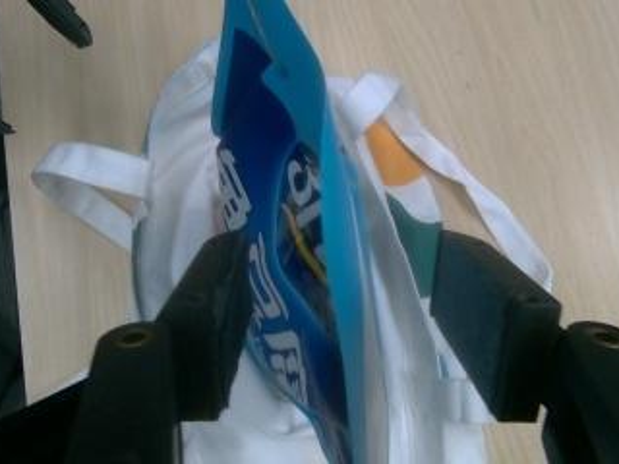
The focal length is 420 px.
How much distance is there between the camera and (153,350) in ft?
0.205

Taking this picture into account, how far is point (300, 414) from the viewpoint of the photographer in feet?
0.835

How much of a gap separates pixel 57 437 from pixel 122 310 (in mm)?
274

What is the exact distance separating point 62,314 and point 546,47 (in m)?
0.481

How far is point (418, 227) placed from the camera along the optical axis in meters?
0.299

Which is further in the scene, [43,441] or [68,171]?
[68,171]

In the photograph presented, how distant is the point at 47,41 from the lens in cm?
35.5

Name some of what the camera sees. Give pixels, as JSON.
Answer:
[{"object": "bag", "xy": [300, 240]}]

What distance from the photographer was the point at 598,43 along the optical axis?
40.6 cm

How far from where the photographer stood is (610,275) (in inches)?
14.03

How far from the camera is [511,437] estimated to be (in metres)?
0.321

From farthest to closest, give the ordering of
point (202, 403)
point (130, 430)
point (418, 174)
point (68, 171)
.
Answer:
1. point (418, 174)
2. point (68, 171)
3. point (202, 403)
4. point (130, 430)

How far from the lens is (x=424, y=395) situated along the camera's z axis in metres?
0.267

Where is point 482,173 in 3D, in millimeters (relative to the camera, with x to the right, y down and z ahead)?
(149, -51, 364)

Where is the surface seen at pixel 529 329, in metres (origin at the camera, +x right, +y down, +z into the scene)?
(0.037, 0.016, 0.071)

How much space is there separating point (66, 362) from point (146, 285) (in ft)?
0.329

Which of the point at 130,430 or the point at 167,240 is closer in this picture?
the point at 130,430
